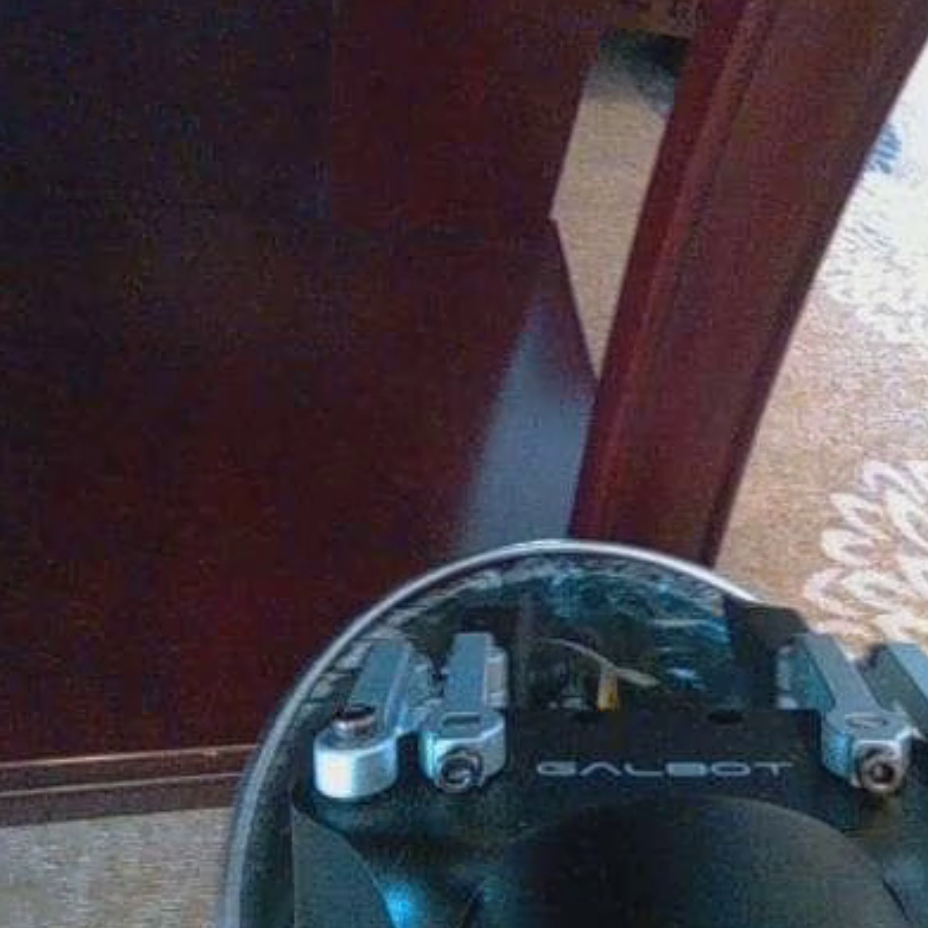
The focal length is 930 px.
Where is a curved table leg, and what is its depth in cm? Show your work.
Location: (786, 145)
Edge pixels: (669, 124), (847, 204)
Size in pixels = sqrt((847 - 669)^2 + (204 - 124)^2) = 195 px
Real size: about 7.0 cm
Depth = focal length * real size / size in pixels = 930 * 7.0 / 195 = 33.4 cm
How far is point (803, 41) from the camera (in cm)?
28.9
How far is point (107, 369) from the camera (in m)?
0.577
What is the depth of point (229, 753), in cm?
45.0
